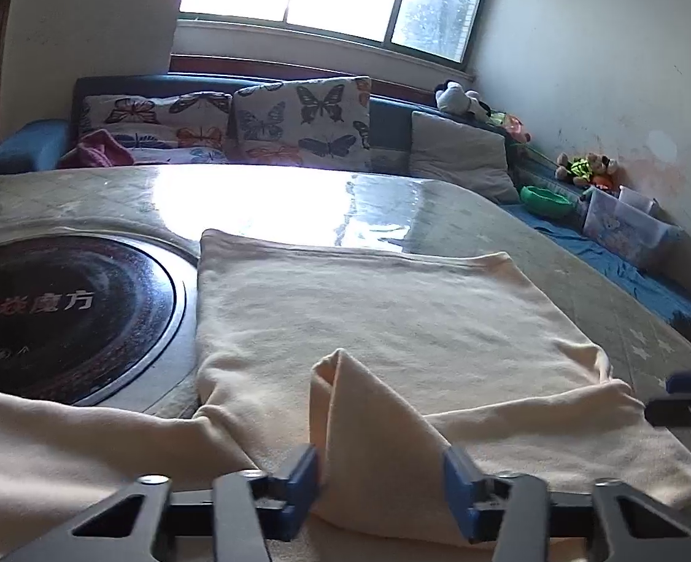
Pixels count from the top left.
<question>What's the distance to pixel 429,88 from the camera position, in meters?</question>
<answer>2.85m</answer>
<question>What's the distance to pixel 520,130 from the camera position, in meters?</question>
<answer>2.43m</answer>
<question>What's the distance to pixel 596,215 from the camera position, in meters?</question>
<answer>1.86m</answer>
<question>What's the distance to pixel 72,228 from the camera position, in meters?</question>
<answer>0.35m</answer>
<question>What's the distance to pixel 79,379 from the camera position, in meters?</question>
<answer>0.20m</answer>
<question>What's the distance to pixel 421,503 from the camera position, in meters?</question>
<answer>0.15m</answer>
